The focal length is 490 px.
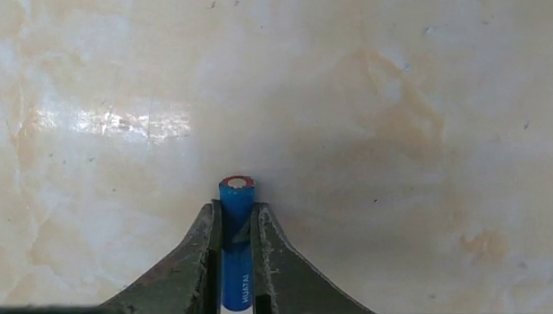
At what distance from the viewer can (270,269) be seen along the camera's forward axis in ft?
0.310

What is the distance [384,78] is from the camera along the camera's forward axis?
13.6cm

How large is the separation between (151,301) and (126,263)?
8.8 cm

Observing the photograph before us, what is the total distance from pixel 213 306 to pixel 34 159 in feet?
0.315

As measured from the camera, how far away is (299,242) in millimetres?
156

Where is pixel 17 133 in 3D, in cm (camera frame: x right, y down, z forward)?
(-7.7, -0.7, 14.1)

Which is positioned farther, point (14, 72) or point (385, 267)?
point (385, 267)

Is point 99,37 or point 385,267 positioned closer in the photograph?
point 99,37

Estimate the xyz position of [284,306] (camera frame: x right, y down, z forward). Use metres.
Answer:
(0.001, 0.023, 0.077)

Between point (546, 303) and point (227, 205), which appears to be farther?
point (546, 303)

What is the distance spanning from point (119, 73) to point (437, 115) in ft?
0.298

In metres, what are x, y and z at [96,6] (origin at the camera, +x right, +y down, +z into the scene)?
(-0.048, -0.041, 0.128)

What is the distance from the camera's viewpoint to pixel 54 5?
0.128m

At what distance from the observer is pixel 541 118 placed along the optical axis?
14.1 centimetres

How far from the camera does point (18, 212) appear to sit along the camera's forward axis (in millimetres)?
152

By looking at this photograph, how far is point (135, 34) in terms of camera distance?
13.1 centimetres

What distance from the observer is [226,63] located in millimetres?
134

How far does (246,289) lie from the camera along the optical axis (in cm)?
15.1

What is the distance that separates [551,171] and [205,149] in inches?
4.02

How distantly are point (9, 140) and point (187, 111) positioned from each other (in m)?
0.055
